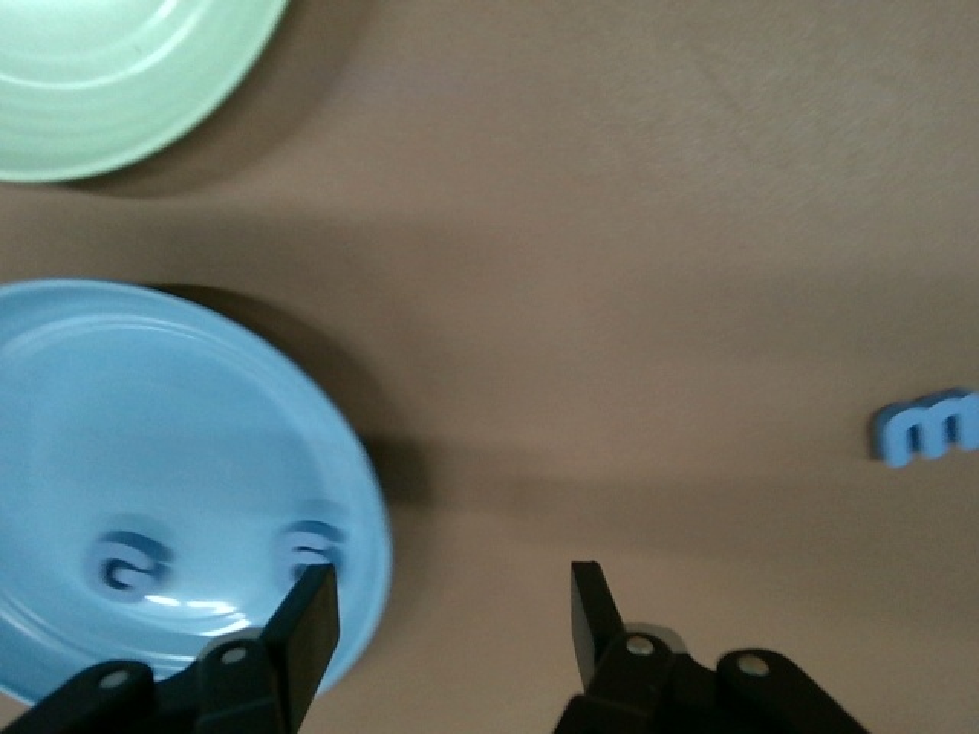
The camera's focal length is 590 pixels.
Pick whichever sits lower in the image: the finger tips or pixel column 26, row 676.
pixel column 26, row 676
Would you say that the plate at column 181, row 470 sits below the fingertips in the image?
no
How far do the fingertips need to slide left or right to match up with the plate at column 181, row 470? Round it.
11cm left
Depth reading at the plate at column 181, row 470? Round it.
approx. 24cm
